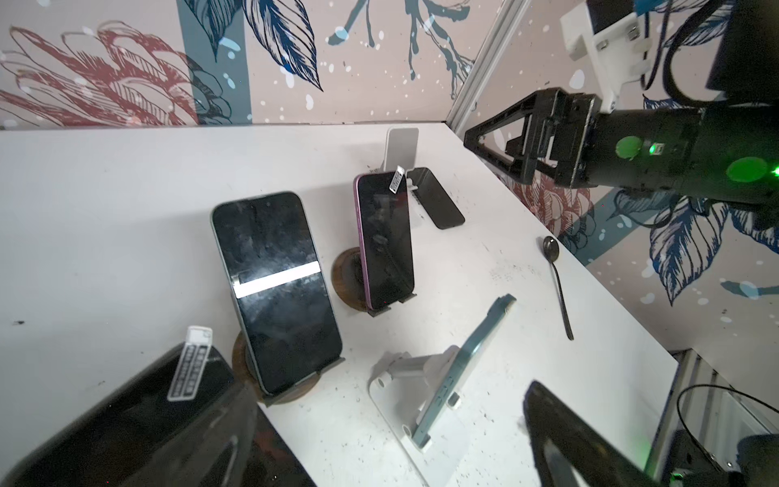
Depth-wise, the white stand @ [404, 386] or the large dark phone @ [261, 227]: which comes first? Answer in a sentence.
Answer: In this photo, of the white stand @ [404, 386] and the large dark phone @ [261, 227], the one closer to the camera is the large dark phone.
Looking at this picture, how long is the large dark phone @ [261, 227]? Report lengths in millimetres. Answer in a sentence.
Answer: Lengthwise, the large dark phone @ [261, 227] comes in at around 144 mm.
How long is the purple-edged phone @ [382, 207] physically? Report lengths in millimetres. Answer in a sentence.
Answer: The length of the purple-edged phone @ [382, 207] is about 142 mm.
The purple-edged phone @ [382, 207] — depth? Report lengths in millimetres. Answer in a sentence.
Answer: The purple-edged phone @ [382, 207] sits 307 mm from the camera.
